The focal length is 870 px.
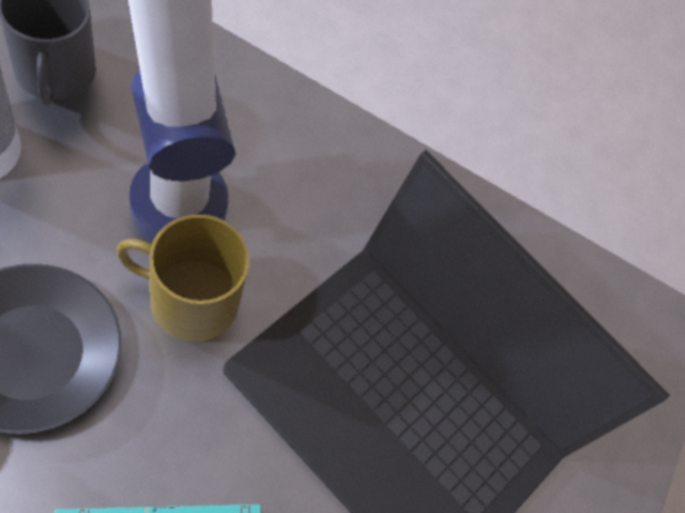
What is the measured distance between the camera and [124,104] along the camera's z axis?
1.003 m

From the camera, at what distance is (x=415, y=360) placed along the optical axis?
3.050ft

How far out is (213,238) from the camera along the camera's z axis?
2.896ft

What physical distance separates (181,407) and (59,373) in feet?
0.400

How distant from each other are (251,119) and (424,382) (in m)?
0.368

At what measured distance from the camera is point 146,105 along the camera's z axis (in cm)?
76.6

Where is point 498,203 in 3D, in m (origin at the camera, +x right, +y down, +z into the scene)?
(0.190, -0.064, 1.046)

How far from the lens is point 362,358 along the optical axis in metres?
0.918

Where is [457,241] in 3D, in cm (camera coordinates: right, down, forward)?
(11.3, -1.4, 84.2)

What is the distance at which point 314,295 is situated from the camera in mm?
938

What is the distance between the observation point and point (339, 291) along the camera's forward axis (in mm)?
946

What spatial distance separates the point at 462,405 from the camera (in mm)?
918

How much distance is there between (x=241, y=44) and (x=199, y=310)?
0.393m

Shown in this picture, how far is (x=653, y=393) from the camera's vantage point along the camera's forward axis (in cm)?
76.1

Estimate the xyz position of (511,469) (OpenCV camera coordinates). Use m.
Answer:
(0.178, 0.224, 0.899)
